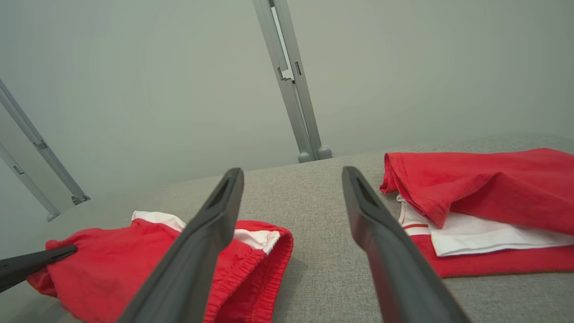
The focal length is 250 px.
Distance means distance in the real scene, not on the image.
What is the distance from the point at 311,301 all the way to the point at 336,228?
0.085m

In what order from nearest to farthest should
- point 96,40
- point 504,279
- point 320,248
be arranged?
point 504,279, point 320,248, point 96,40

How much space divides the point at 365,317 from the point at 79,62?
91.3cm

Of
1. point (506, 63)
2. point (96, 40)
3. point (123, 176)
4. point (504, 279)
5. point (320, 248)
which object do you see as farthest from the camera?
point (123, 176)

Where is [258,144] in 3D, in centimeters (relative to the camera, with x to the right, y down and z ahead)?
(-8.3, -5.1, 74.5)

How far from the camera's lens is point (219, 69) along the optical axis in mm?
646

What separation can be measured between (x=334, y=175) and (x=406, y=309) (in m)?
0.320

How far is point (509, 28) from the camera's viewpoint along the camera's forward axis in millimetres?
503

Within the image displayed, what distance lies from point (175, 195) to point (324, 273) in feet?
1.091

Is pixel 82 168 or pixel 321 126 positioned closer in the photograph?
pixel 321 126

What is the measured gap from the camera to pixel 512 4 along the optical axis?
47.9cm

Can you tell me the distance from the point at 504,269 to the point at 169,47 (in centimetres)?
75.3

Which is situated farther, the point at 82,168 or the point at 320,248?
the point at 82,168

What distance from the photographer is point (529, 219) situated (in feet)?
0.652

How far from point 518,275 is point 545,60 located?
23.61 inches

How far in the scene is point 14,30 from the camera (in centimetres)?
65.7

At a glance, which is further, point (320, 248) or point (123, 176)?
point (123, 176)

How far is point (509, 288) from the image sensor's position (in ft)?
0.614

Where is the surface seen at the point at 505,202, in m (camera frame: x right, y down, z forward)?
(0.184, 0.035, 0.208)

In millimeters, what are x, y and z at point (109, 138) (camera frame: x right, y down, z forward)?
(-583, -77, 802)

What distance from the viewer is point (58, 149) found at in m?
0.858

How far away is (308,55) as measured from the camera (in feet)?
1.974

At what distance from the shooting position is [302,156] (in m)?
0.742
